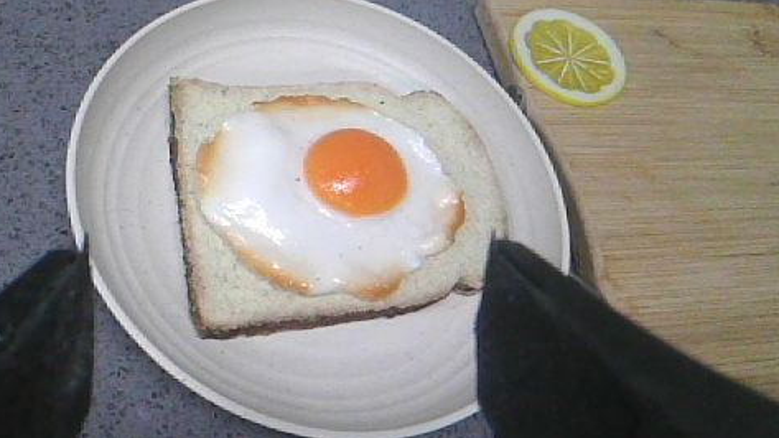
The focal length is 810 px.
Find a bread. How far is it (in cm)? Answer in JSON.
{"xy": [233, 300], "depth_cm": 28.6}
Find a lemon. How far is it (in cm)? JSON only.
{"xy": [565, 53], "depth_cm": 39.9}
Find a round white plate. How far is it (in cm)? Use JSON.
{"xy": [397, 376], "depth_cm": 29.7}
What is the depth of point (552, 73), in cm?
38.8
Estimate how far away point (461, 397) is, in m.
0.284
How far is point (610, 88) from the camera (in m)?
0.394
